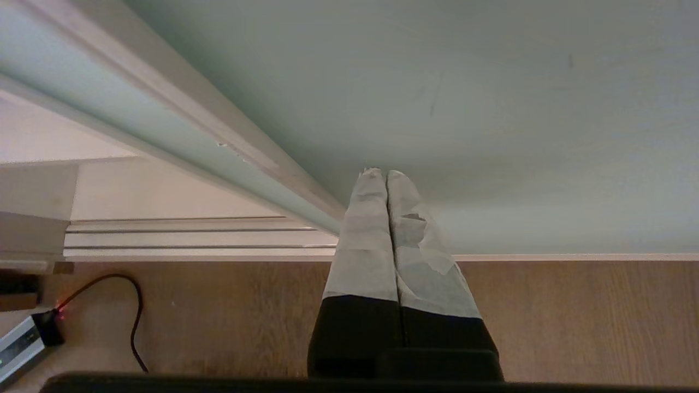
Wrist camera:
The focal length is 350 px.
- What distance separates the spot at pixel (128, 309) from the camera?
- 935 millimetres
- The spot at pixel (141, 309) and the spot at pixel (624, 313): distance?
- 1182 millimetres
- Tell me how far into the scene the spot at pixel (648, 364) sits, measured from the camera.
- 747 millimetres
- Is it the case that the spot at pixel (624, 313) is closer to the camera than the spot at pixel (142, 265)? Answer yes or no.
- Yes
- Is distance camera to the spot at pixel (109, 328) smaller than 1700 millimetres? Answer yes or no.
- Yes
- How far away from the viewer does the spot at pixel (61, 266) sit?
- 952 millimetres
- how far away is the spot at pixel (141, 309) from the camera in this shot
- 930 millimetres
